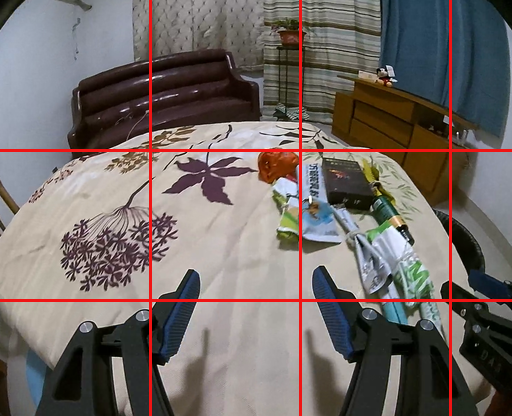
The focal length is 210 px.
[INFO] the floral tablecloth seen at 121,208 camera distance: 0.23m.
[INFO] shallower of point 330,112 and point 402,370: Point 402,370.
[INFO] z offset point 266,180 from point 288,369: 0.16m.
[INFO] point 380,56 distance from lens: 1.49m.
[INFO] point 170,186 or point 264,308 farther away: Point 170,186.
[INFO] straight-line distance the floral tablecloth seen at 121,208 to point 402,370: 0.30m.
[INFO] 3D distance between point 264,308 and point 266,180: 0.17m.
